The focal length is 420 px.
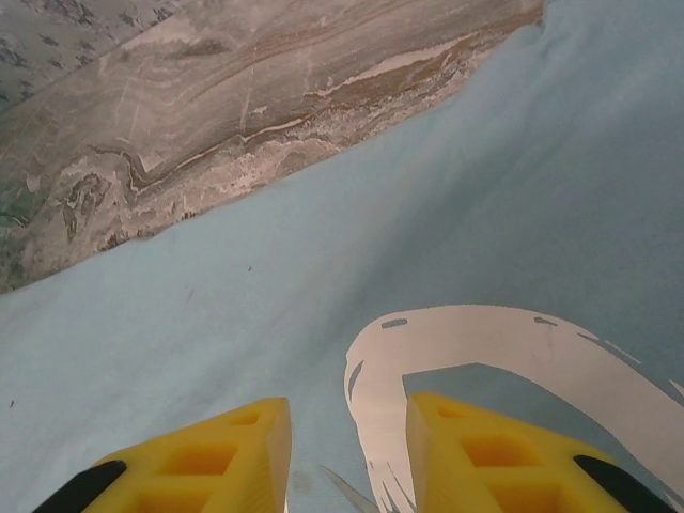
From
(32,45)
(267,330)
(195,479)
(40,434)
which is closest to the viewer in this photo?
(195,479)

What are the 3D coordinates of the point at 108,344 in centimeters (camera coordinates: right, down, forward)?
(-12.5, 4.6, 22.0)

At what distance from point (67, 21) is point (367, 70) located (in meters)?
0.312

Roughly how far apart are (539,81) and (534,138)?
2.1 centimetres

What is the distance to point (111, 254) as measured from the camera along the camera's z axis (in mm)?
243

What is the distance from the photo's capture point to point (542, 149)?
131 millimetres

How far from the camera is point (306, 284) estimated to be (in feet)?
0.537

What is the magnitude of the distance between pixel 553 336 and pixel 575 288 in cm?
1.5

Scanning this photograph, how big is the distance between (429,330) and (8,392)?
278 millimetres

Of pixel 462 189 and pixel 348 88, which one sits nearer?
pixel 462 189

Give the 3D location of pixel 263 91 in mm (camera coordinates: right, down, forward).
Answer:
(-41, -85, 213)

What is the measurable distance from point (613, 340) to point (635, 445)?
0.082ft

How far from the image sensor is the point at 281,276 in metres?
0.171

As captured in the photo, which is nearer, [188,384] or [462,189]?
[462,189]

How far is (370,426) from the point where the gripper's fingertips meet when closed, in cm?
4.5

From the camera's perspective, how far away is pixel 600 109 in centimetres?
12.5

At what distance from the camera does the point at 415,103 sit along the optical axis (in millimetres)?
161

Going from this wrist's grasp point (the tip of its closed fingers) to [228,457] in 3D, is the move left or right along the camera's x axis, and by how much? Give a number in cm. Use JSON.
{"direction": "left", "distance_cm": 2.1}

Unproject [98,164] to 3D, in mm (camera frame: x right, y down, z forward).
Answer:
(-168, -64, 285)

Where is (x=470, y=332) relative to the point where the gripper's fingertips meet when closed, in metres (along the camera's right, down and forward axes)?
(0.038, -0.012, 0.033)

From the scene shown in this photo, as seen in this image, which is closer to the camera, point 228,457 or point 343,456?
point 228,457

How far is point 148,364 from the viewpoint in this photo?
19.8cm

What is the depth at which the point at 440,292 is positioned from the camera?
0.135 metres

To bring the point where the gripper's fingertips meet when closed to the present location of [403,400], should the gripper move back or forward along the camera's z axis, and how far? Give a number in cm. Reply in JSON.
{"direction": "forward", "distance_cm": 3.7}

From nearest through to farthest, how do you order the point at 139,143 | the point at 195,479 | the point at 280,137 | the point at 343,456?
1. the point at 195,479
2. the point at 343,456
3. the point at 280,137
4. the point at 139,143

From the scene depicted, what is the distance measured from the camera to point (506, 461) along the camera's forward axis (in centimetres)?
7.3
